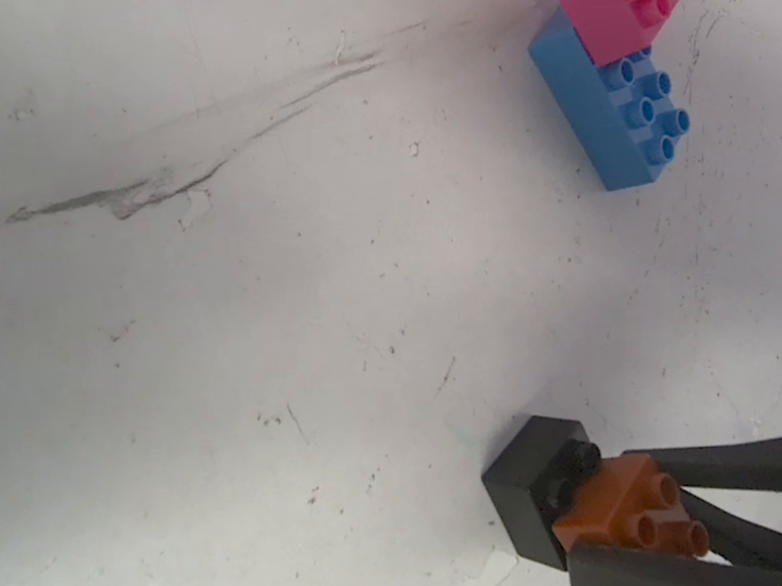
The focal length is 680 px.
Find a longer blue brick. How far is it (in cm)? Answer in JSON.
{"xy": [614, 100], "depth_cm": 23.9}
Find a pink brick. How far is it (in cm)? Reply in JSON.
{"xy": [614, 24], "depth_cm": 21.8}
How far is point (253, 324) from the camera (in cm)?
17.8
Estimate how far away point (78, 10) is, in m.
0.160
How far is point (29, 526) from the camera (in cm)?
14.7
